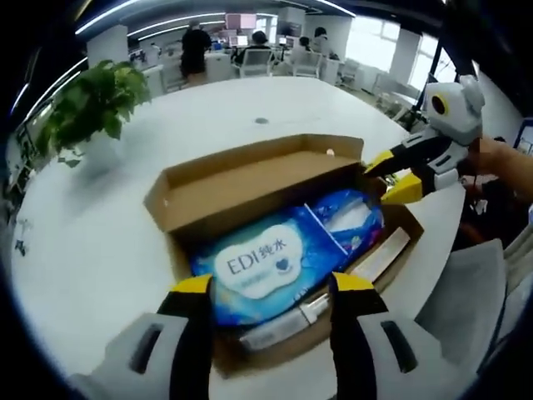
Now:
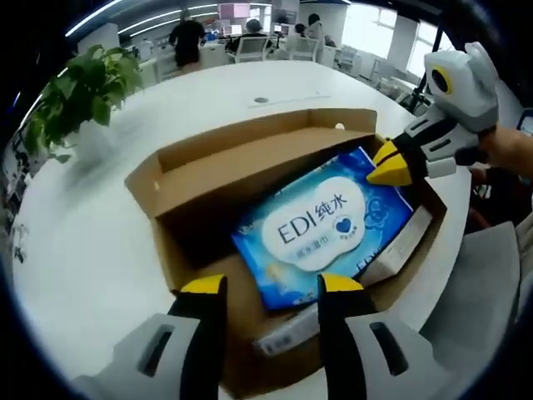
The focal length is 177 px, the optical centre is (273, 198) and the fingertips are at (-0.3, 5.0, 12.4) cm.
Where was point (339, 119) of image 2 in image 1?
[329, 145]
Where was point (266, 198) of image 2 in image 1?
[258, 222]
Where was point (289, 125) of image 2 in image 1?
[285, 149]
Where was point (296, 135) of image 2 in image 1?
[289, 160]
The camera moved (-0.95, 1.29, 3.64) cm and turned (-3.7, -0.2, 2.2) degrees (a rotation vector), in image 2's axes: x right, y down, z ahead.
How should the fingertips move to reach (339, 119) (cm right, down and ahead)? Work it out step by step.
Match in image 1: (329, 145)
Lens distortion: too large to triangulate
Depth ≈ 27.3 cm
Right of the camera ≈ 11.7 cm
Down from the camera ≈ -13.9 cm
Offset = (right, down, depth) − fingertips = (11.7, -13.9, 27.3) − (-0.3, 5.0, 12.4) = (12.0, -18.9, 14.9) cm
Is that point where the fingertips would close? no
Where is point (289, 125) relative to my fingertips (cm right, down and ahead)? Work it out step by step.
Match in image 1: (285, 149)
Lens distortion: too large to triangulate
Depth ≈ 31.3 cm
Right of the camera ≈ 3.1 cm
Down from the camera ≈ -13.8 cm
Offset = (right, down, depth) − fingertips = (3.1, -13.8, 31.3) − (-0.3, 5.0, 12.4) = (3.4, -18.8, 18.9) cm
Is that point where the fingertips would close? no
